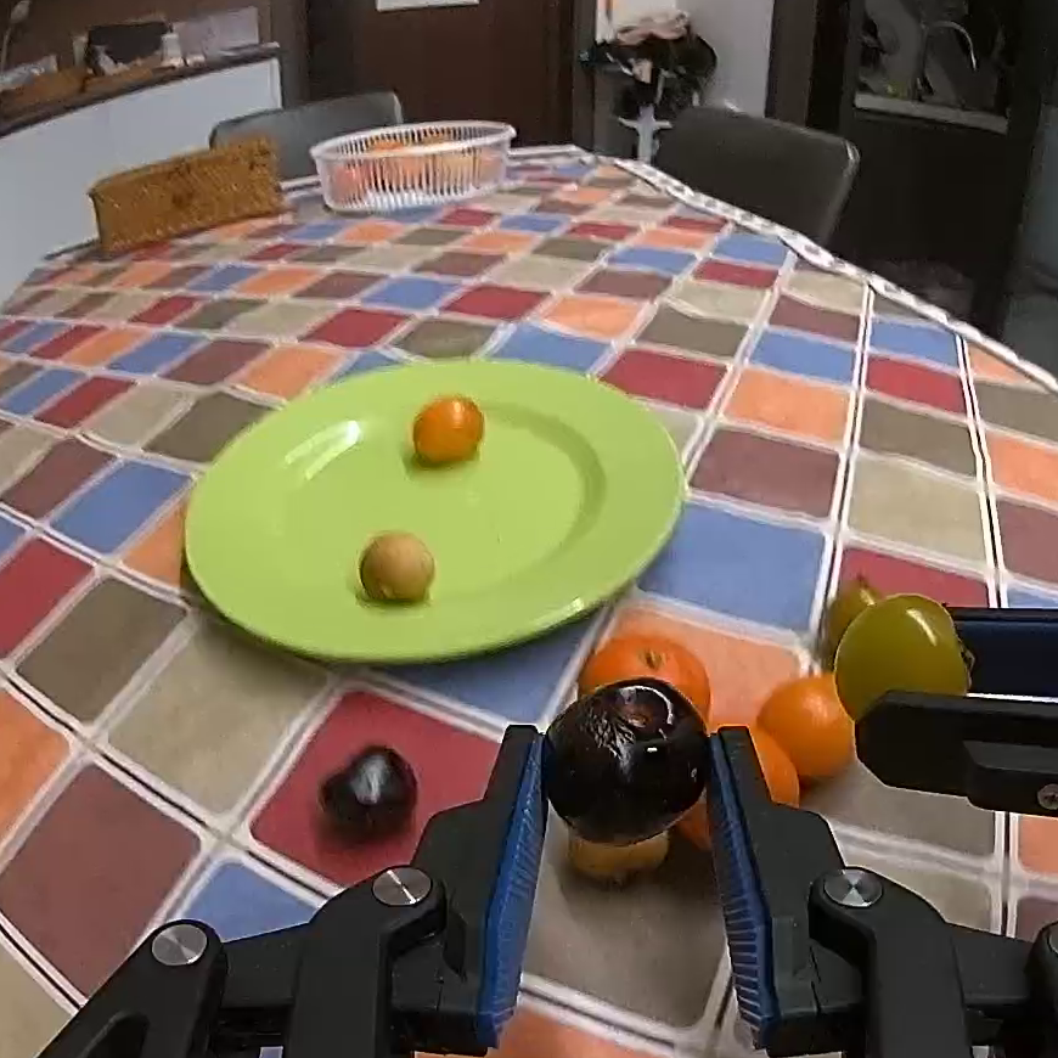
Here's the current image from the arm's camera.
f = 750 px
I'm curious how wide the dark fruit at (630, 749) is. approx. 1.0 inches
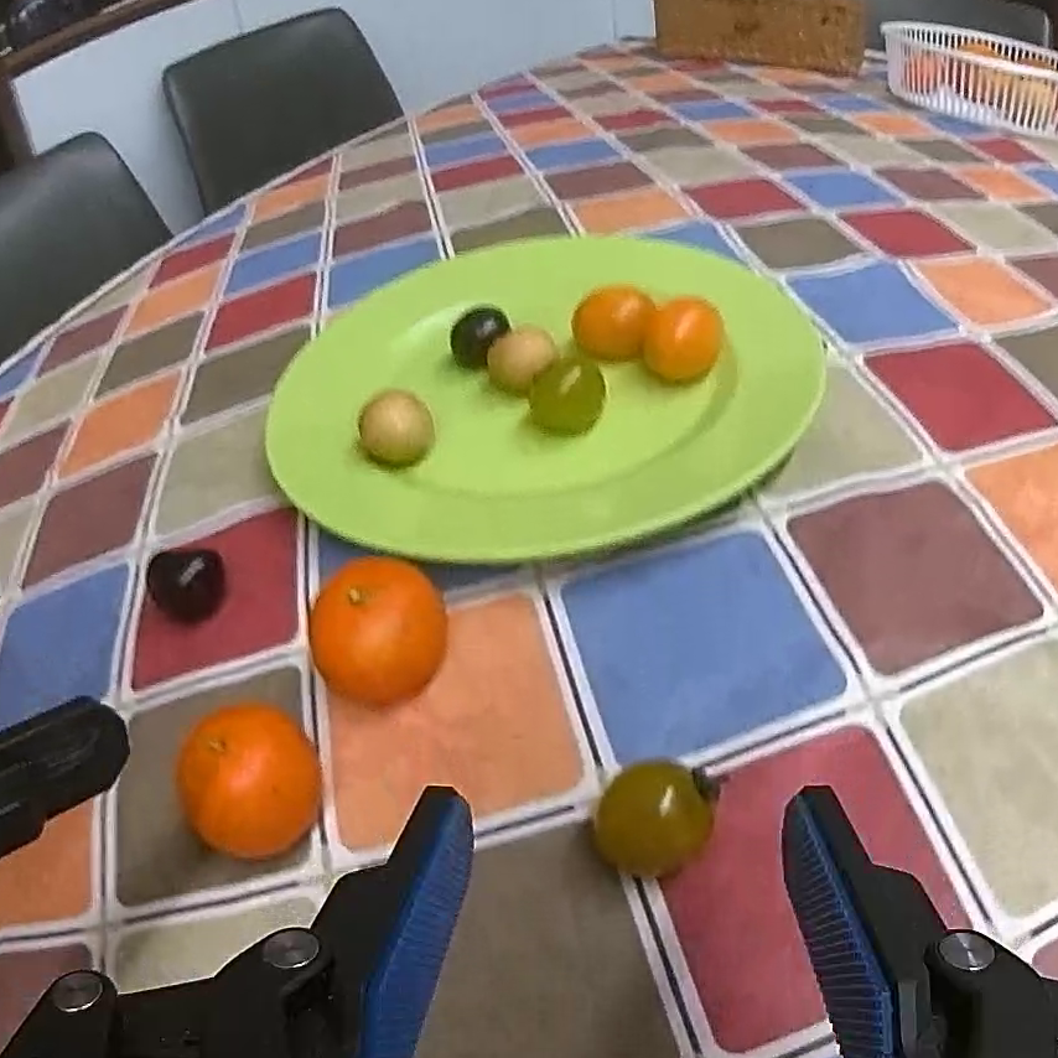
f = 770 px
I'm curious how wide the green tomato at (564, 400) is. approx. 1.1 inches
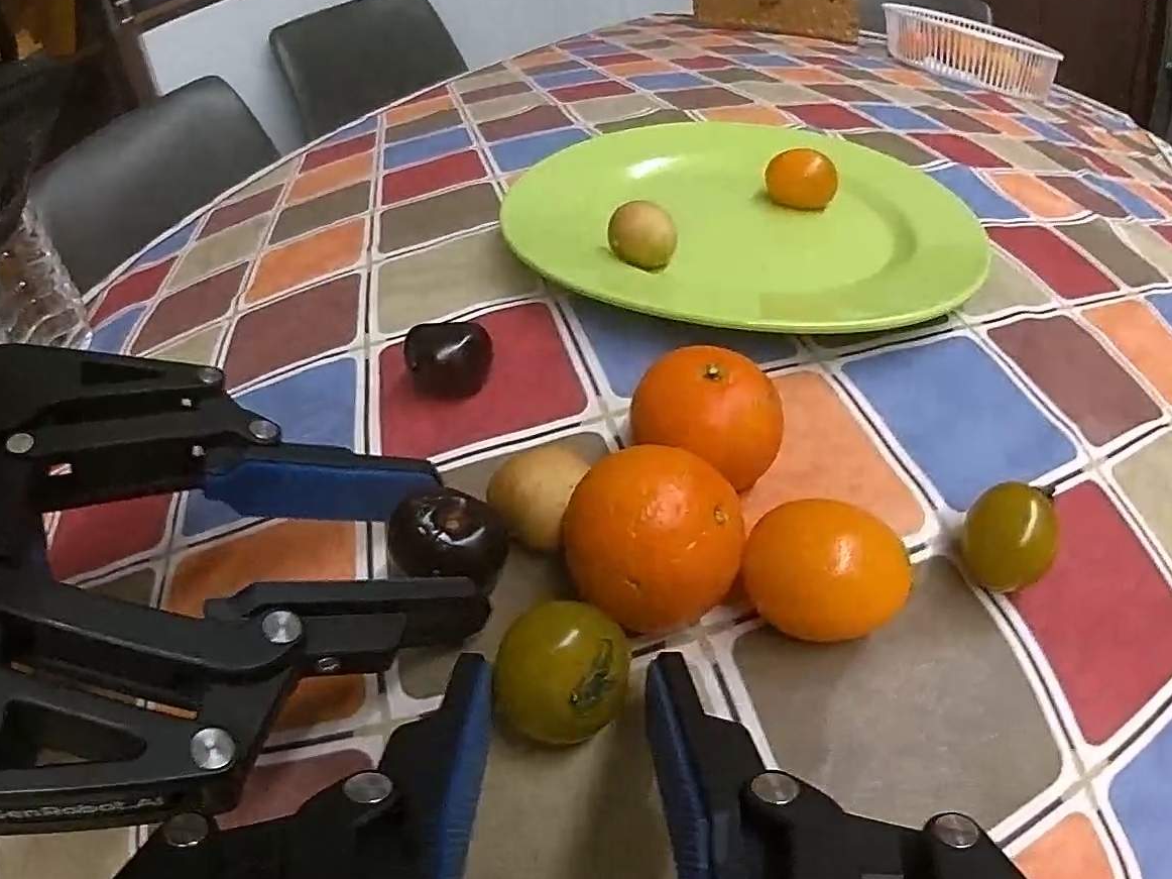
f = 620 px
I'm curious how wide the yellow-green fruit at (562, 656) is. approx. 1.0 inches
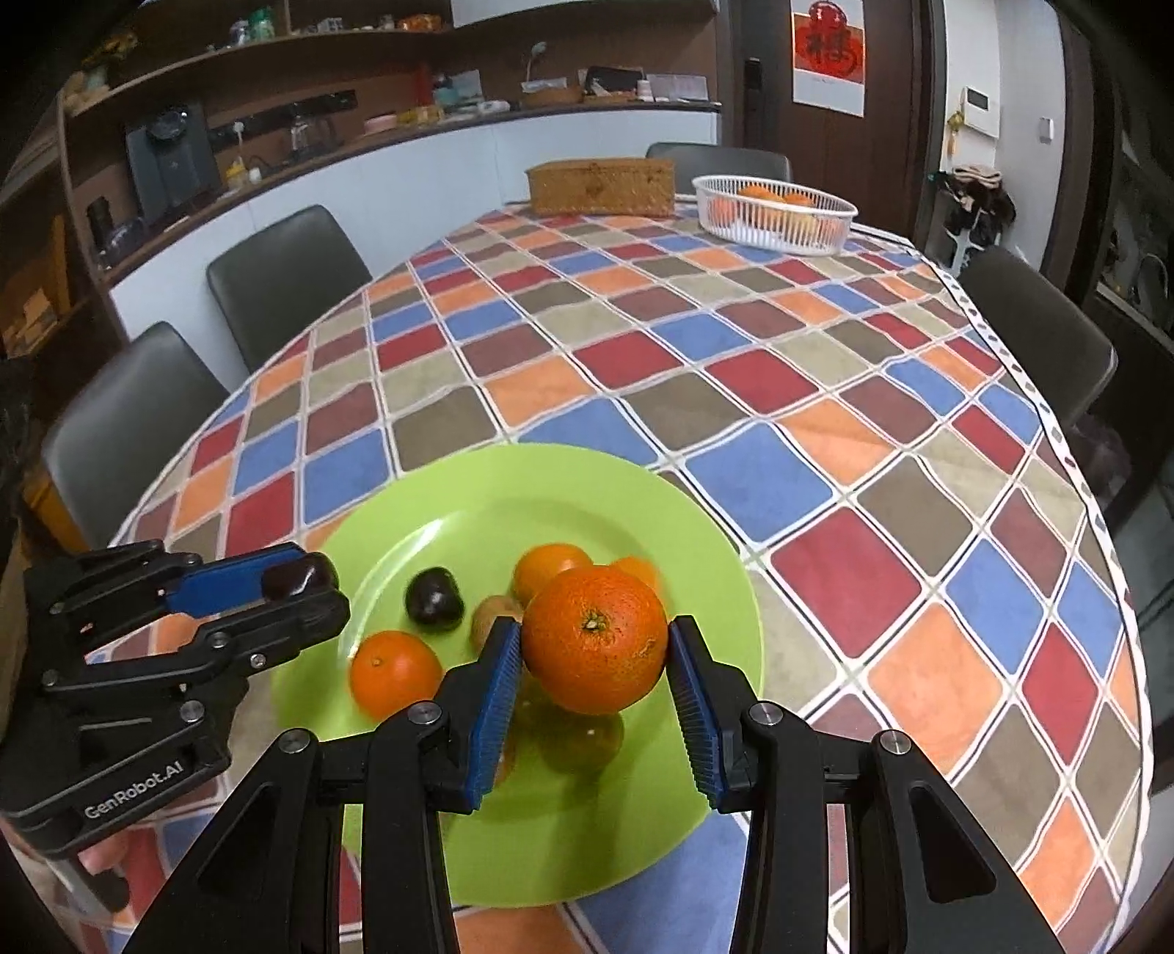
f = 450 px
I'm curious how wide the large orange at (596, 627) is. approx. 1.5 inches
